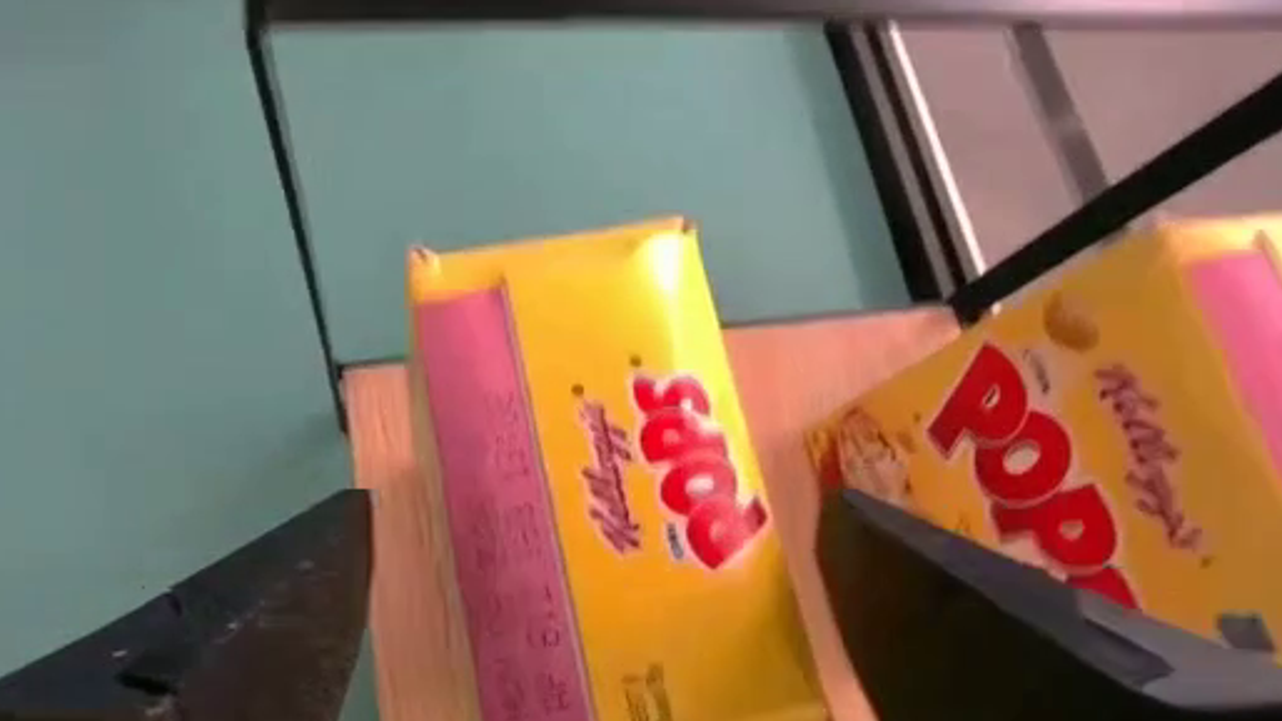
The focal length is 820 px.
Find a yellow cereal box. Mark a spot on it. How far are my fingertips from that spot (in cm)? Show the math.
Where the fingertips would meet: at (617, 533), depth ≈ 10.9 cm
Yellow cereal box: at (619, 570), depth ≈ 9.5 cm
Ahead = object depth - fingertip depth = 9.5 - 10.9 = -1.4 cm
Right of the fingertips ≈ -0.1 cm
Down from the fingertips ≈ 0.2 cm
Total distance = sqrt(ahead^2 + right^2 + down^2) = sqrt((-1.4)^2 + (-0.1)^2 + 0.2^2) = 1.4 cm
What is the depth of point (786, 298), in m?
0.307
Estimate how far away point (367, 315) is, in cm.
27.8
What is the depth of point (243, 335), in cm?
26.9
